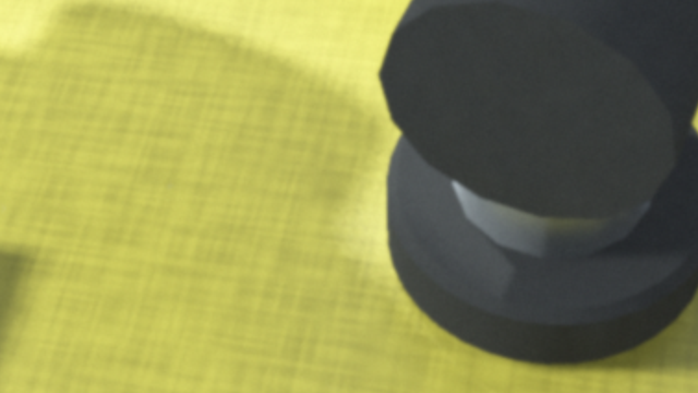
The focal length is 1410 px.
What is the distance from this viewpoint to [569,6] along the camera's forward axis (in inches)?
15.32

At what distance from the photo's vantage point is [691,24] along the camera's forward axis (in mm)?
411

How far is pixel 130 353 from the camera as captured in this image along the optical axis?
0.522m

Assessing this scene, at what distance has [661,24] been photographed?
40.0 centimetres

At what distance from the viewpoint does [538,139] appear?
1.406 feet

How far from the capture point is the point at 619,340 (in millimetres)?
504
